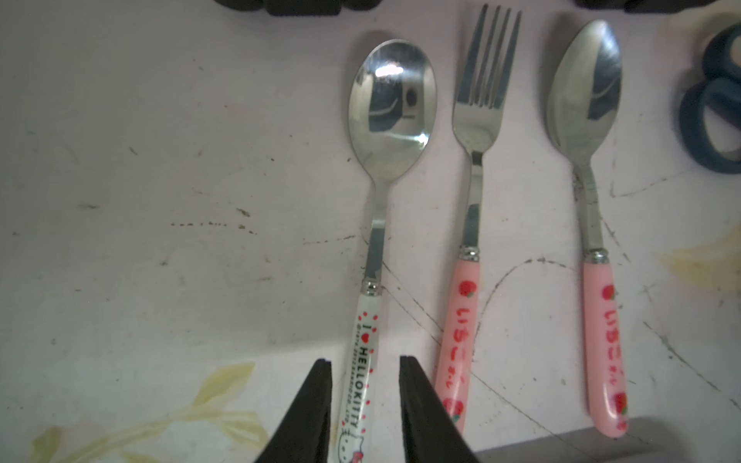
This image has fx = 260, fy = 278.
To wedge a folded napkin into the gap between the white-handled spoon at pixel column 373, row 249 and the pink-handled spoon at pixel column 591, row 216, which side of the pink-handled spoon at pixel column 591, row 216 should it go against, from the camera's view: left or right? Left.
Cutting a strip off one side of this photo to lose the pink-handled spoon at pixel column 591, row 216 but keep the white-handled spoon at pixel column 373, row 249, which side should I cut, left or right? Right.
